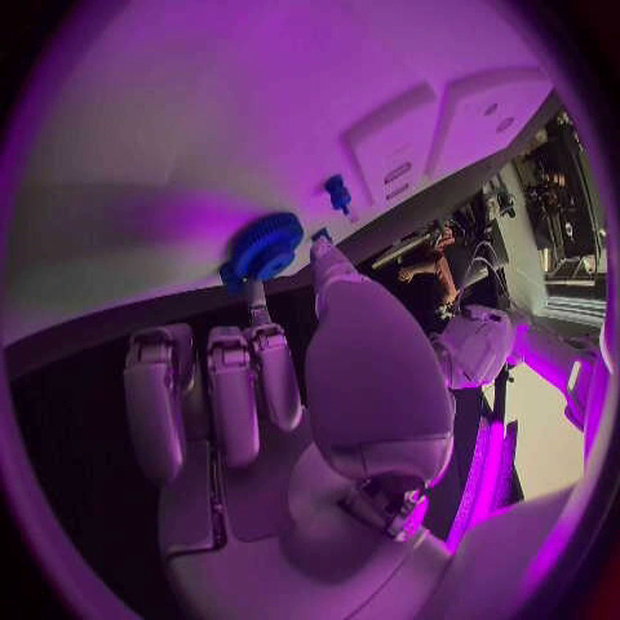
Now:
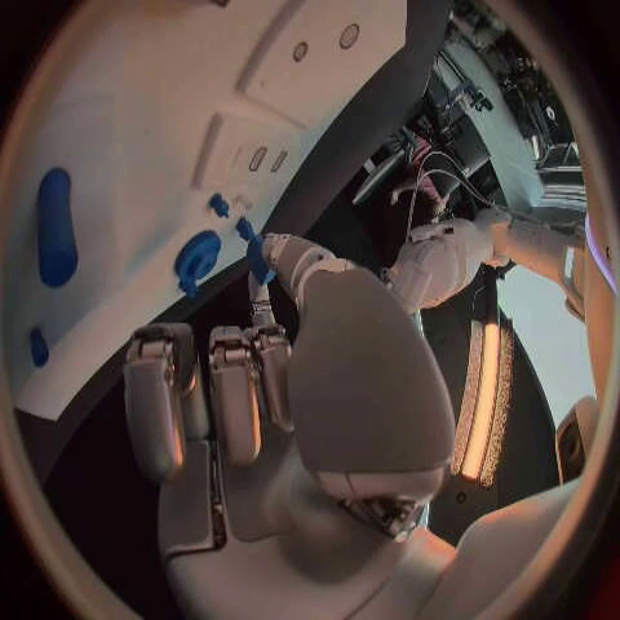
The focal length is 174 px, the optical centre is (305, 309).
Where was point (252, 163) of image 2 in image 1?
[391, 174]
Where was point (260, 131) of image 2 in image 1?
[421, 145]
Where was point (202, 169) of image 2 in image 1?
[375, 126]
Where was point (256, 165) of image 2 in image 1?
[390, 179]
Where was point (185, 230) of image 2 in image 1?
[285, 191]
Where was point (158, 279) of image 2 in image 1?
[205, 238]
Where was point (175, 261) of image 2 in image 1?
[240, 228]
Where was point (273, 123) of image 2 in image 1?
[428, 148]
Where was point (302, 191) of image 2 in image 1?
[365, 237]
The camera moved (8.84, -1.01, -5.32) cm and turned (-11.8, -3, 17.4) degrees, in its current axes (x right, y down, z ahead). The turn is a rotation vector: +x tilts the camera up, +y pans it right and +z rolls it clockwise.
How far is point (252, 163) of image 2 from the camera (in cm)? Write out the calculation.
Match in image 1: (391, 174)
Lens distortion: too large to triangulate
Estimated depth ~ 13.6 cm
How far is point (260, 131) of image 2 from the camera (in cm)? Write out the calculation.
Match in image 1: (421, 145)
Lens distortion: too large to triangulate
Estimated depth ~ 11.1 cm
